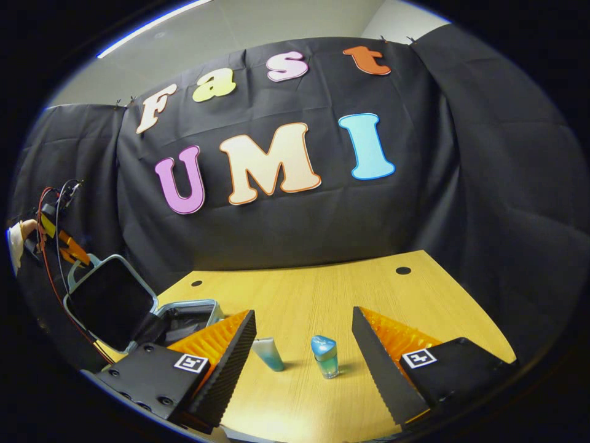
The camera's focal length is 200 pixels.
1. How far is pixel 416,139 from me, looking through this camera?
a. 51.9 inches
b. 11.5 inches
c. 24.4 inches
c.
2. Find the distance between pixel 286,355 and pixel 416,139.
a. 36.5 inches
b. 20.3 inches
a.
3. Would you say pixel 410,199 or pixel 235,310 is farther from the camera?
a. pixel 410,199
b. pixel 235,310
a.
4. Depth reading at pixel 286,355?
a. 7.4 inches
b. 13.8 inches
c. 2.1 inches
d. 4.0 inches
b.
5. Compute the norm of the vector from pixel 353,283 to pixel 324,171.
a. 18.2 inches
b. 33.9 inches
a.
